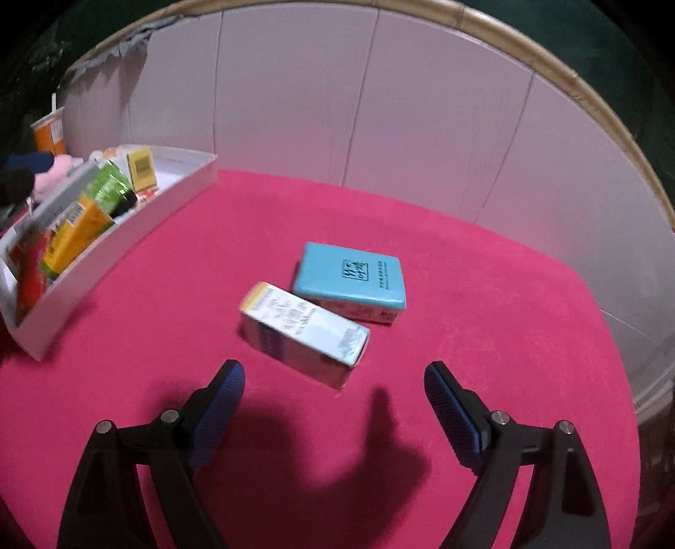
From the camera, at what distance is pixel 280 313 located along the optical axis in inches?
5.23

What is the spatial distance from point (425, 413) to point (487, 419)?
0.259 feet

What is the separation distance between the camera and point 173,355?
0.142 metres

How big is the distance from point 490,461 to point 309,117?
1.092 feet

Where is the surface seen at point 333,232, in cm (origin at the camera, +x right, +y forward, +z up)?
(0.0, 25.1, 5.6)

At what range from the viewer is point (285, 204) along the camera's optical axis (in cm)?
27.7

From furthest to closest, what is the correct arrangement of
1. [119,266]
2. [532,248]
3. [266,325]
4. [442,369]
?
[532,248], [119,266], [266,325], [442,369]

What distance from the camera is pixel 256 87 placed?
0.765 ft

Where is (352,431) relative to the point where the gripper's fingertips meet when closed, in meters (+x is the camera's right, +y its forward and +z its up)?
(0.010, 0.001, -0.043)

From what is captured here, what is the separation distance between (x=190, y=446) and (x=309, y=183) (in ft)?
1.039

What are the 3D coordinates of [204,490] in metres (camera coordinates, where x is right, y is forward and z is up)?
(-0.067, 0.092, -0.104)

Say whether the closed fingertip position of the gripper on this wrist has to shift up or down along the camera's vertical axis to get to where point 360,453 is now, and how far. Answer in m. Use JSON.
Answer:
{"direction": "down", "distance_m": 0.053}

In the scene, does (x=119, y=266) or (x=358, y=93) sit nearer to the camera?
(x=119, y=266)

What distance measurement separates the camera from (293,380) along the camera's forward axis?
14.7 cm

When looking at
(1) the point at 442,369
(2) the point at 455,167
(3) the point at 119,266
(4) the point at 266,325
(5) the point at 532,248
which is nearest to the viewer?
(1) the point at 442,369

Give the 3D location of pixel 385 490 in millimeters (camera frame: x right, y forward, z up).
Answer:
(28, 107, -108)

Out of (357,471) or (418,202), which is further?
(418,202)

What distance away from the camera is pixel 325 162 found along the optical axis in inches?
11.63

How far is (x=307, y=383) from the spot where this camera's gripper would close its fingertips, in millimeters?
31

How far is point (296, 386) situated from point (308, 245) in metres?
0.097

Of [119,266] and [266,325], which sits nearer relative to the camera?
[266,325]

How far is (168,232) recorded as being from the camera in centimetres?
22.0

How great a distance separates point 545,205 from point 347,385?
34.8cm

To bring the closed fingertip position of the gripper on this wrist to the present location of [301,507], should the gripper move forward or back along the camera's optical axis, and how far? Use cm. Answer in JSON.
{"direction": "back", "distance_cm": 3.3}

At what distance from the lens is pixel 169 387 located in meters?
0.127

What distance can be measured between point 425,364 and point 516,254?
251 millimetres

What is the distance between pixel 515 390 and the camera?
6.15 inches
